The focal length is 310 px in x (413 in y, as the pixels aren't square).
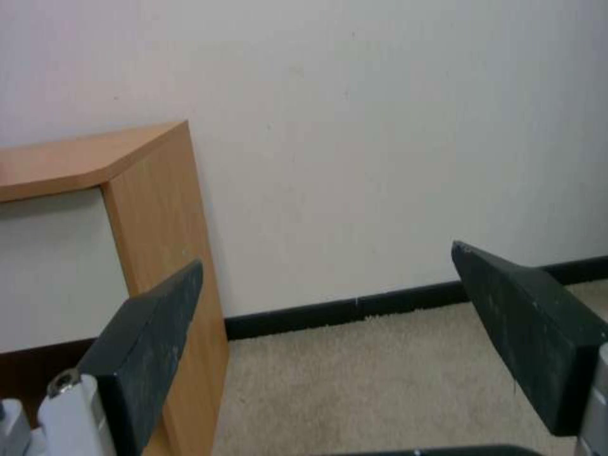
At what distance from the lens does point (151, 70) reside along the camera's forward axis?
2.139 ft

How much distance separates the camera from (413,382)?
2.264 feet

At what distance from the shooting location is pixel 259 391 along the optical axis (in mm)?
706

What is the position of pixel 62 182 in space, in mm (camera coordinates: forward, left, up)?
(337, 267, 40)

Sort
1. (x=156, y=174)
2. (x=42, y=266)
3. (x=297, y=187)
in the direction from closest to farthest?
(x=42, y=266), (x=156, y=174), (x=297, y=187)

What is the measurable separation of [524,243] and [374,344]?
1.621 feet

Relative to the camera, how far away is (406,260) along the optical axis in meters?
0.853

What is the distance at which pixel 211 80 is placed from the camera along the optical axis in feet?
2.197

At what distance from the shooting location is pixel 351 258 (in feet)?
2.737

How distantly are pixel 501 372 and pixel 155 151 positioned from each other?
2.562 feet

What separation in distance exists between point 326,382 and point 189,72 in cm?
59.9

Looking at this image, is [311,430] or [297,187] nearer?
[311,430]

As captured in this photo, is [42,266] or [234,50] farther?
[234,50]

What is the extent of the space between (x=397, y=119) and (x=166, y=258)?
1.825ft

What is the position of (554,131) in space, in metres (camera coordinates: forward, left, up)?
(0.780, -0.642, 0.191)

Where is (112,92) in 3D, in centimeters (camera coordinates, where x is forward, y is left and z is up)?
(65.6, 41.1, 22.3)

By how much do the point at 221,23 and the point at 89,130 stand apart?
341 mm

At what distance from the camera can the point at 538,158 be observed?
2.616 ft

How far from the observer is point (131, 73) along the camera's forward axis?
2.129 ft

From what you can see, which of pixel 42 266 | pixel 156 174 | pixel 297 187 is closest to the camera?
pixel 42 266

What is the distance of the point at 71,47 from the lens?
624mm

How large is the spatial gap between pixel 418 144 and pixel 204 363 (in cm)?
61.5
